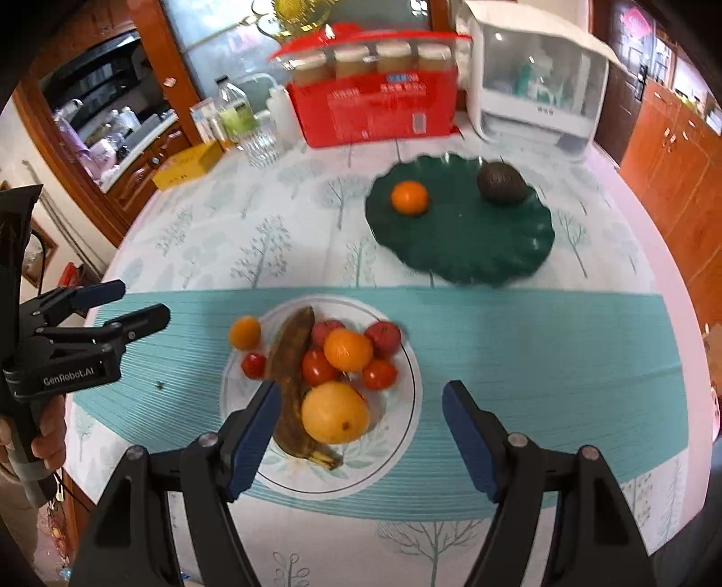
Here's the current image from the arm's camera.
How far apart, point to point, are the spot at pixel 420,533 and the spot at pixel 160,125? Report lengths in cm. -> Approximately 208.9 centimetres.
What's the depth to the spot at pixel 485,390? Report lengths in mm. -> I'd estimate 225 millimetres.
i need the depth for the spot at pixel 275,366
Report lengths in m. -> 0.229 metres, roughly.
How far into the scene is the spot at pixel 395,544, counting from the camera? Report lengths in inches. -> That's 6.7 inches.
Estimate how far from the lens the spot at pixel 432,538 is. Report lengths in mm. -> I'd say 169 millimetres.
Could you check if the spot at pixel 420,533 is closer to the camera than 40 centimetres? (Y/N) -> Y.
